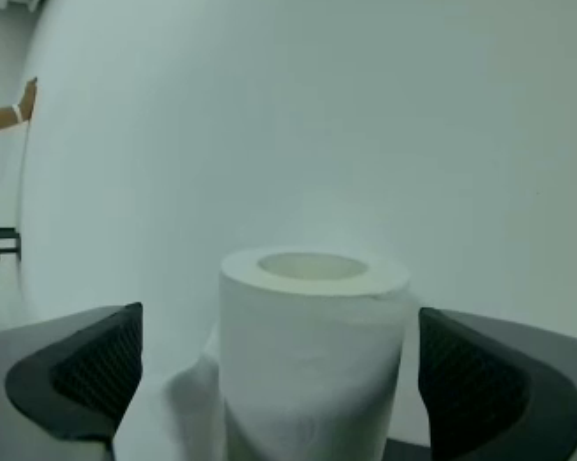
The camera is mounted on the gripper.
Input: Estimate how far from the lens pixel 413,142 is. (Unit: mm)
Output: 105 millimetres
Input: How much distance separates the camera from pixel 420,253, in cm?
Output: 10.7 centimetres
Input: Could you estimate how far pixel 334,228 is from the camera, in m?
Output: 0.126 metres
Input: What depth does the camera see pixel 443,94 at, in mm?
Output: 96 millimetres
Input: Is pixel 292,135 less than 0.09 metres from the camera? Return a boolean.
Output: False
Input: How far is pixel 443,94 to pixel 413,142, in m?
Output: 0.025 metres
